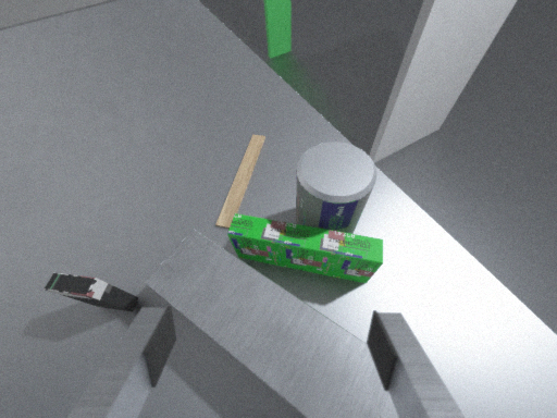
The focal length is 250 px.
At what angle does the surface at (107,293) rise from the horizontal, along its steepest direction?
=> 90°
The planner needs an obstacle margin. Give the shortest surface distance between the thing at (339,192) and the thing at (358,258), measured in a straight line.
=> 0.5 cm
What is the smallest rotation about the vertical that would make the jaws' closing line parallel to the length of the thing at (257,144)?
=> 77°
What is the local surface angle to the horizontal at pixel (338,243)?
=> 0°
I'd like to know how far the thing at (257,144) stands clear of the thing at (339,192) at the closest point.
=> 8.0 cm
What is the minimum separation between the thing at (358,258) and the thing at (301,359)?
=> 1.2 cm
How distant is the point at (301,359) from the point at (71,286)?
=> 20.8 cm
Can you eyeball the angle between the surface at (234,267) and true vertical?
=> 90°
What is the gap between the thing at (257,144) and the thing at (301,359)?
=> 3.4 cm
